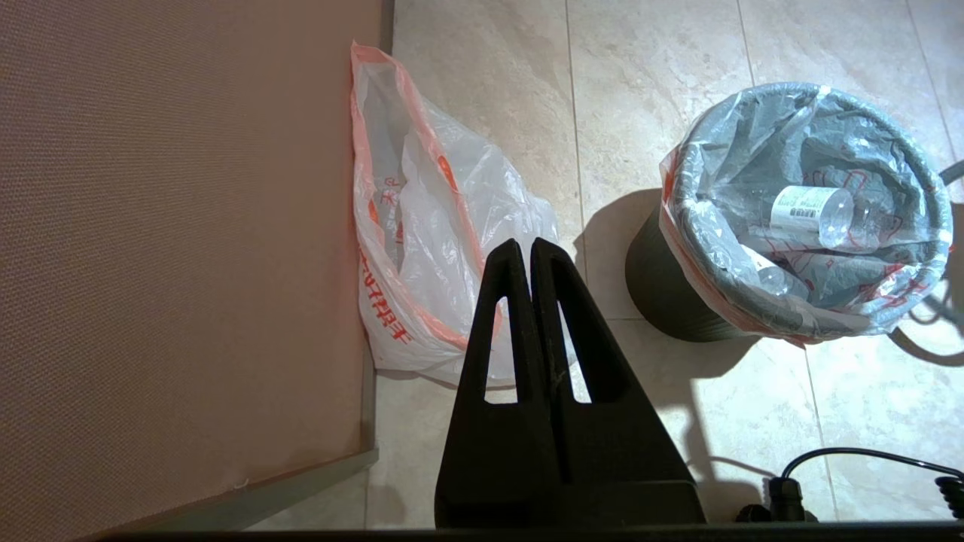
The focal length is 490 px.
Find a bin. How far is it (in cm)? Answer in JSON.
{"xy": [663, 290], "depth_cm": 60.0}
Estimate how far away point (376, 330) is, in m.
0.543
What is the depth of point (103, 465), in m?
0.192
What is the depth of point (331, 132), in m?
0.463
